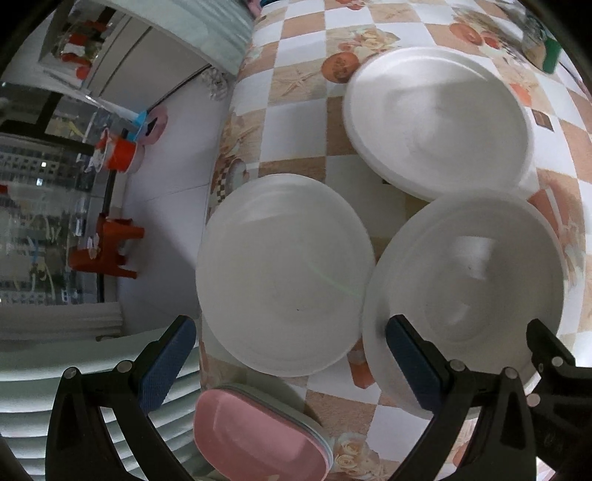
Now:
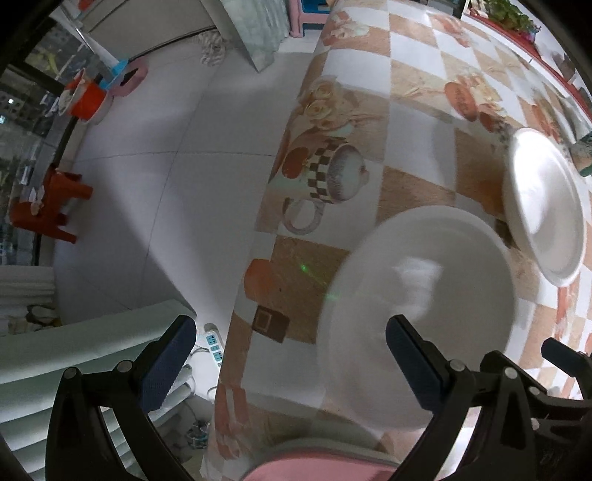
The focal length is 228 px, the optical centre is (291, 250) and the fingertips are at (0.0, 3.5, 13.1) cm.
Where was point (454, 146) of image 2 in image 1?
[326, 115]
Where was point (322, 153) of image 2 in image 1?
[223, 171]
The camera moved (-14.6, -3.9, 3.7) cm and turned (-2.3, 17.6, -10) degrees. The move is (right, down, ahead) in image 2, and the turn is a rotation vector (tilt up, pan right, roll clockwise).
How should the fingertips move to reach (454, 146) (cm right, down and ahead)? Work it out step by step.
Same point in image 1: (326, 115)
Lens distortion: too large to triangulate
Depth by eye ≈ 14.2 cm
Right of the camera ≈ 13.9 cm
Down from the camera ≈ -8.9 cm
From the fingertips = (right, down, depth) − fingertips = (13.9, -8.9, 14.2) − (0.0, 3.5, 13.1) = (13.9, -12.4, 1.1) cm
Would the fingertips close on that exact spot? no
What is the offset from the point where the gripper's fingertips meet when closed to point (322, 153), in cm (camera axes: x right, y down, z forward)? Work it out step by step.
Same point in image 1: (223, 171)
Lens distortion: small
Corrected for the turn = (223, 171) rotated by (2.3, -17.6, 10) degrees = (154, 129)
Shift in x = 154 − 322 = -168 px
Pixels from centre = 154 − 291 = -137 px
Depth = (focal length × move right − pixels from centre × move ahead) / shift = (228 × (-14.6) − (-137) × 3.7) / (-168) = (-3328.8 − (-506.9)) / (-168) = -2821.9 / (-168) = 16.8 cm
Right of the camera ≈ 2.4 cm
Down from the camera ≈ -7.7 cm
From the fingertips = (right, down, depth) − fingertips = (2.4, -7.7, 16.8) − (0.0, 3.5, 13.1) = (2.4, -11.2, 3.7) cm
Would the fingertips close on that exact spot? no
